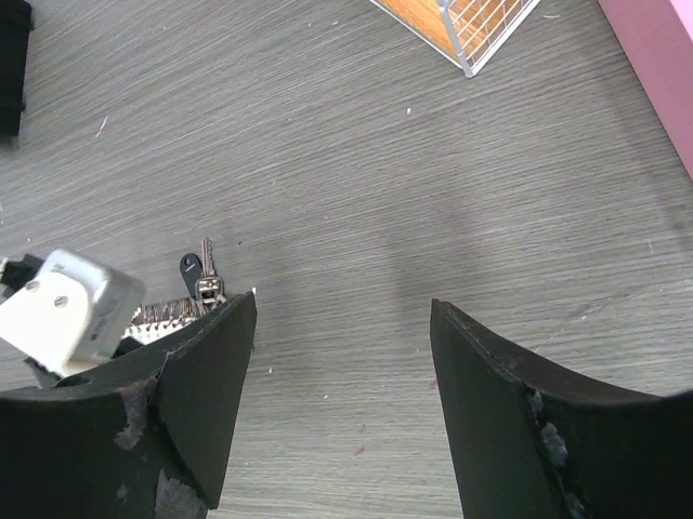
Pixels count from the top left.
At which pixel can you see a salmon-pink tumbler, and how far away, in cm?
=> Not in this picture
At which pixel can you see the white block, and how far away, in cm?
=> [65, 308], 17 cm
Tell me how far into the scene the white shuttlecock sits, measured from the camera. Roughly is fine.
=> White shuttlecock not visible
